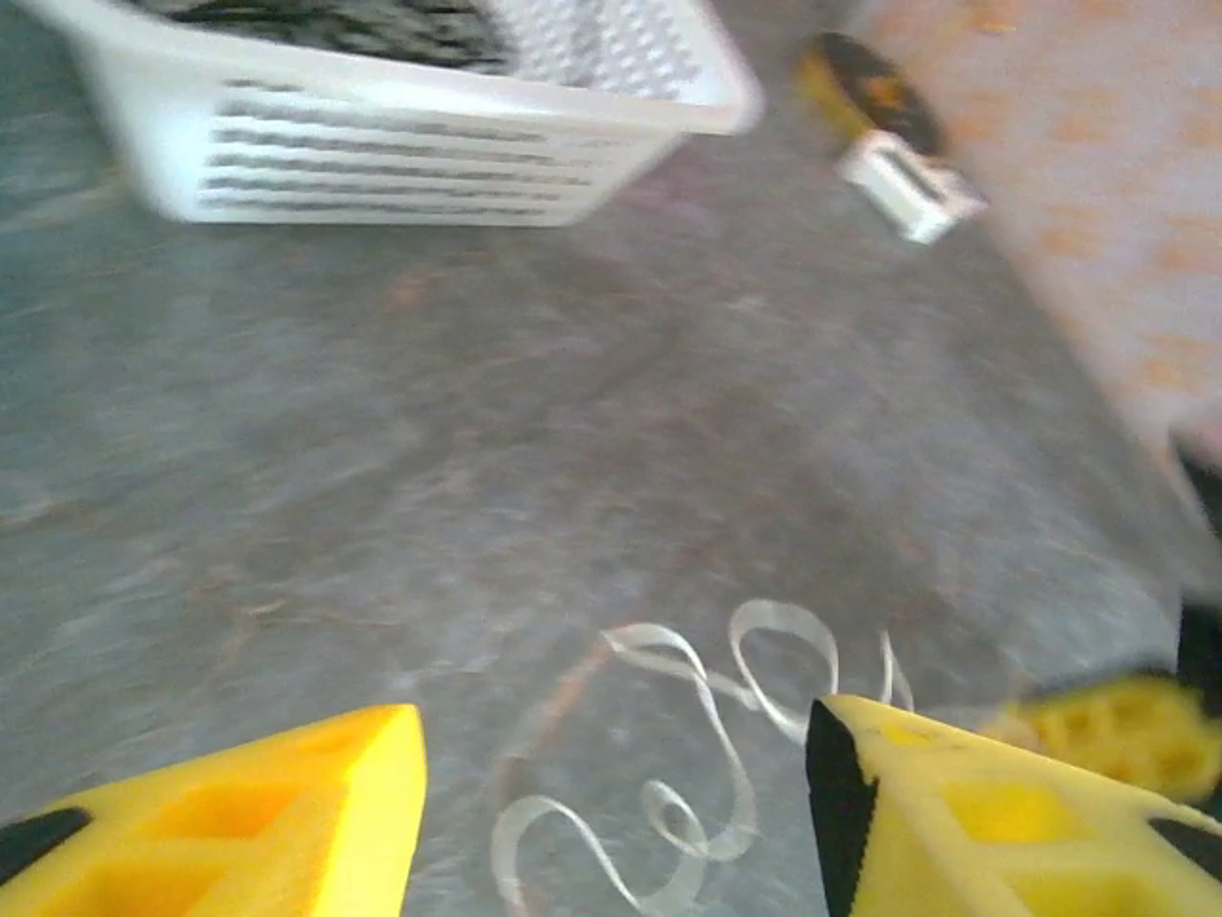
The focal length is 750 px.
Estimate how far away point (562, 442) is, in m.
0.321
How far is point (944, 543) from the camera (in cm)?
41.2
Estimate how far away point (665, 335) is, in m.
0.386
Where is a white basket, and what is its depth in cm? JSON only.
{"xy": [231, 128], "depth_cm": 23.1}
